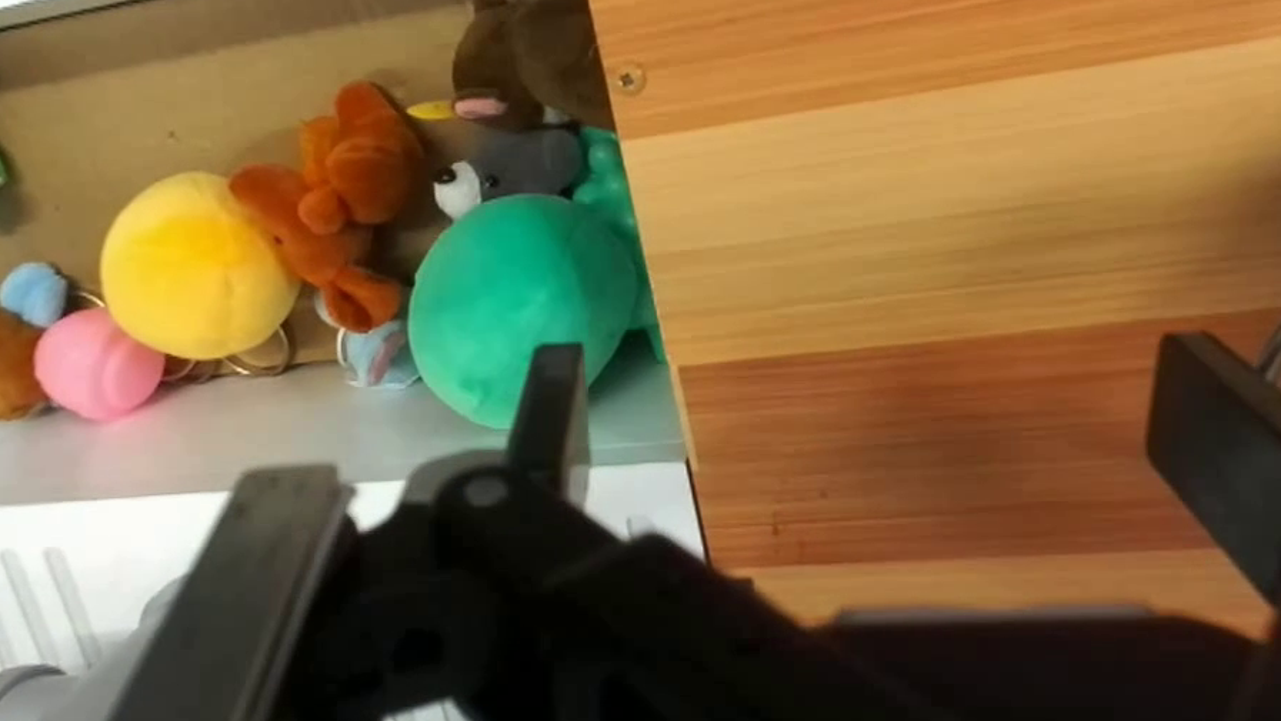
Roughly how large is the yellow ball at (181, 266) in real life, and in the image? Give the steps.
Real size ≈ 6.3 cm
Edges: (131, 200), (244, 348)
Size in the image = √((244 - 131)² + (348 - 200)²) = 186 px
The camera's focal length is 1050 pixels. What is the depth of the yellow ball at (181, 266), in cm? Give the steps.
Distance from the camera = focal length × real size / size in the image = 1050 × 6.3 / 186 = 35.6 cm
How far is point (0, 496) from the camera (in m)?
0.358
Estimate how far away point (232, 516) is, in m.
0.107
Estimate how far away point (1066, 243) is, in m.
0.246
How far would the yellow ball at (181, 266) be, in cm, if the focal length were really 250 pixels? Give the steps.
Distance from the camera = focal length × real size / size in the image = 250 × 6.3 / 186 = 8.5 cm
